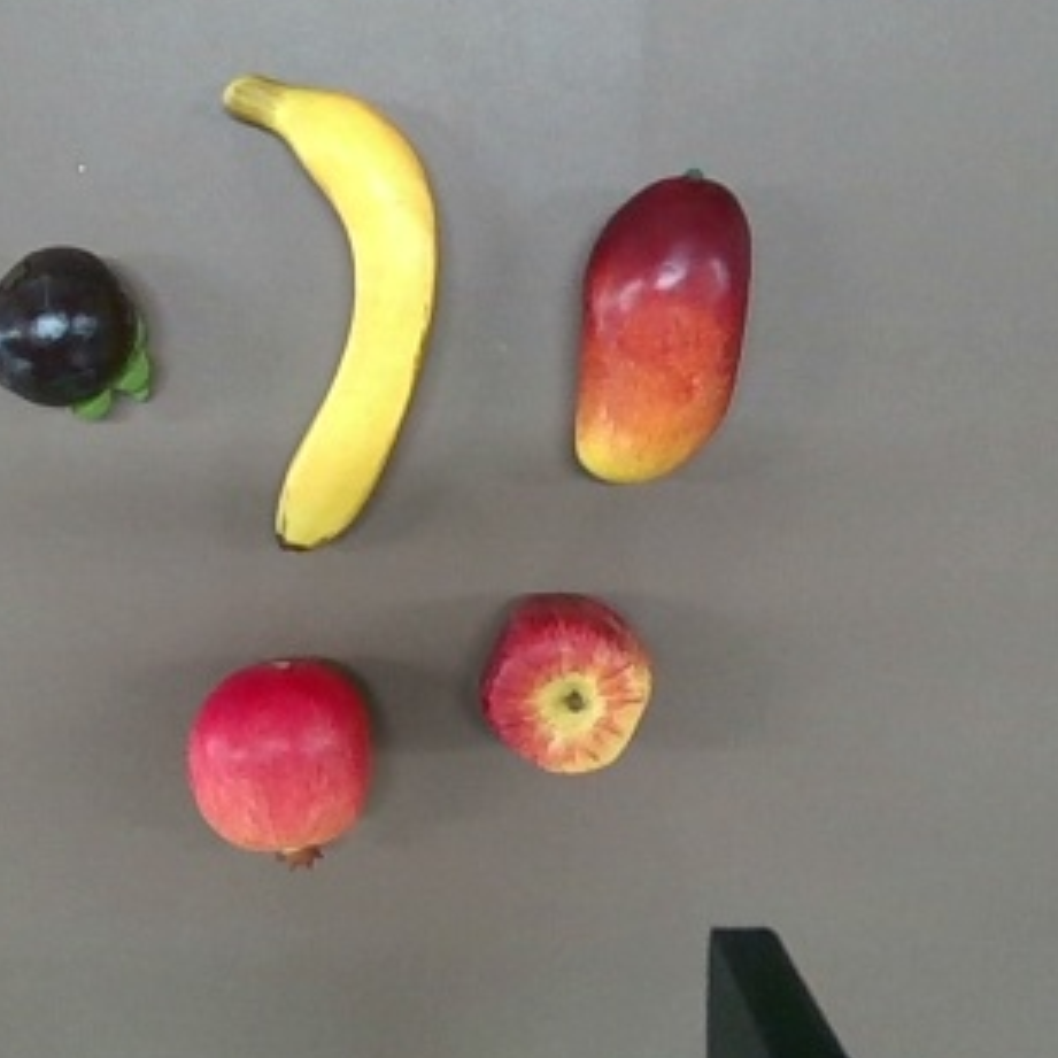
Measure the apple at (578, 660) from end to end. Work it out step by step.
Actual size ~ 6.9 cm
Opposite edges: (529, 759), (606, 605)
Apparent size = sqrt((606 - 529)**2 + (759 - 605)**2) = 172 px
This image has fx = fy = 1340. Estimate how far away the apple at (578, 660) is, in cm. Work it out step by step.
Depth = focal length * actual size / apparent size = 1340 * 6.9 / 172 = 53.8 cm
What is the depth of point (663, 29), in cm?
52.9
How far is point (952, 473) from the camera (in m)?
0.563
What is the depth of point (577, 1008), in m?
0.619
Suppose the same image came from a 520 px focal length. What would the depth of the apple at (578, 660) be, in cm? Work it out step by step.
Depth = focal length * actual size / apparent size = 520 * 6.9 / 172 = 20.9 cm
